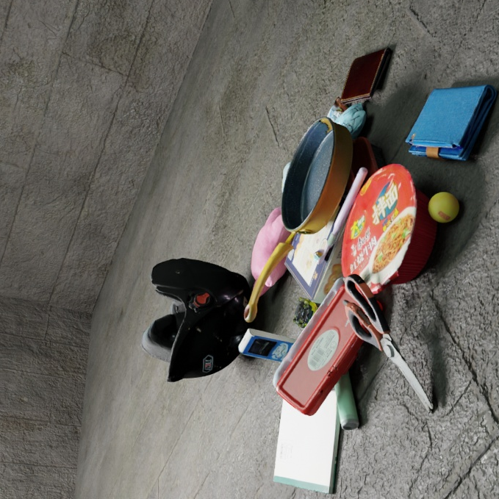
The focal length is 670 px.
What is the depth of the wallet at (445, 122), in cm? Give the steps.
Edges: (410, 152), (495, 89)
True size ≈ 14.6 cm
Size in pixels = √((495 - 410)² + (152 - 89)²) = 106 px
Distance from the camera = focal length · true size / size in pixels = 670 · 14.6 / 106 = 92.3 cm
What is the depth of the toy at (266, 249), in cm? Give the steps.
Edges: (272, 210), (266, 291)
True size ≈ 16.6 cm
Size in pixels = √((272 - 266)² + (291 - 210)²) = 81 px
Distance from the camera = focal length · true size / size in pixels = 670 · 16.6 / 81 = 137.3 cm
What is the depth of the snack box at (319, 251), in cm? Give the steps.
Edges: (354, 193), (309, 299)
True size ≈ 20.3 cm
Size in pixels = √((354 - 309)² + (299 - 193)²) = 115 px
Distance from the camera = focal length · true size / size in pixels = 670 · 20.3 / 115 = 118.3 cm
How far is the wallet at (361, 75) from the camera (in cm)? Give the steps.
Edges: (389, 47), (338, 101)
True size ≈ 13.5 cm
Size in pixels = √((389 - 338)² + (101 - 47)²) = 74 px
Distance from the camera = focal length · true size / size in pixels = 670 · 13.5 / 74 = 122.2 cm
